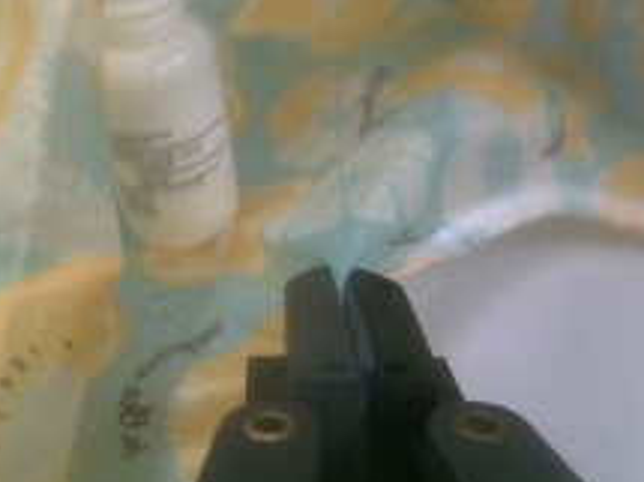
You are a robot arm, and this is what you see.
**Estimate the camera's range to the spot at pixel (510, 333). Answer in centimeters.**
17.2 centimeters.

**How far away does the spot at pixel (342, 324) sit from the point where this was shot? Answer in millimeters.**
95 millimeters.

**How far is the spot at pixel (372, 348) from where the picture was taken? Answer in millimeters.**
87 millimeters.

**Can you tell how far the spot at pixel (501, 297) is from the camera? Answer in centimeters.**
17.8 centimeters.

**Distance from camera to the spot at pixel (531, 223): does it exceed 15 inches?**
No.

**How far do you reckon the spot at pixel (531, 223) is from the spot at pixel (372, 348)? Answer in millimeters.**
119 millimeters.

